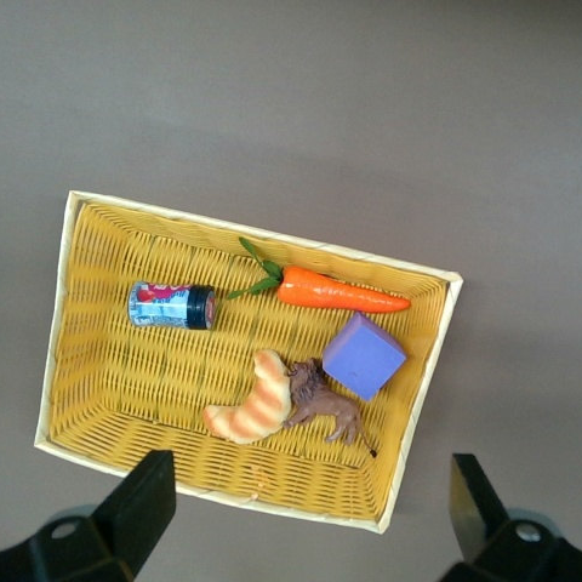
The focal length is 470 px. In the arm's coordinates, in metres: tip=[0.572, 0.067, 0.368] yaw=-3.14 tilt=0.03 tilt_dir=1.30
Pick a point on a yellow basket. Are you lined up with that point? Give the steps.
Yellow basket: at (129, 388)
Where the gripper would land: (337, 304)
Error right in the image ≈ -0.241 m
Error up in the image ≈ -0.101 m
Image right, in the arm's axes = (cos(yaw), sin(yaw)) = (cos(-3.14), sin(-3.14)) = (-1.000, -0.002)
Image up, in the arm's axes = (-sin(yaw), cos(yaw)) = (0.002, -1.000)
Move = error right × image right + error up × image up = -0.241 × (-1.000, -0.002) + (-0.101) × (0.002, -1.000) = (0.241, 0.101) m
Goal = tip + move = (0.572, 0.067) + (0.241, 0.101) = (0.813, 0.168) m
Distance to move = √(0.241² + 0.101²) = 0.261 m
Lined up (within 0.02 m)? 0.261 ≥ 0.02, so no
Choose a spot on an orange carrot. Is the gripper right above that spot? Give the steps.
Orange carrot: at (303, 287)
Where the gripper would land: (337, 304)
Error right in the image ≈ -0.035 m
Error up in the image ≈ 0.018 m
Image right, in the arm's axes = (cos(yaw), sin(yaw)) = (cos(-3.14), sin(-3.14)) = (-1.000, -0.002)
Image up, in the arm's axes = (-sin(yaw), cos(yaw)) = (0.002, -1.000)
Move = error right × image right + error up × image up = -0.035 × (-1.000, -0.002) + 0.018 × (0.002, -1.000) = (0.035, -0.018) m
Goal = tip + move = (0.572, 0.067) + (0.035, -0.018) = (0.607, 0.049) m
Distance to move = √(0.035² + (-0.018)²) = 0.039 m
Lined up (within 0.02 m)? 0.039 ≥ 0.02, so no
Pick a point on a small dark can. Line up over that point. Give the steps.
Small dark can: at (171, 306)
Where the gripper would land: (337, 304)
Error right in the image ≈ -0.167 m
Error up in the image ≈ 0.003 m
Image right, in the arm's axes = (cos(yaw), sin(yaw)) = (cos(-3.14), sin(-3.14)) = (-1.000, -0.002)
Image up, in the arm's axes = (-sin(yaw), cos(yaw)) = (0.002, -1.000)
Move = error right × image right + error up × image up = -0.167 × (-1.000, -0.002) + 0.003 × (0.002, -1.000) = (0.167, -0.003) m
Goal = tip + move = (0.572, 0.067) + (0.167, -0.003) = (0.739, 0.064) m
Distance to move = √(0.167² + (-0.003)²) = 0.167 m
Lined up before moving (within 0.02 m)? 0.167 ≥ 0.02, so no
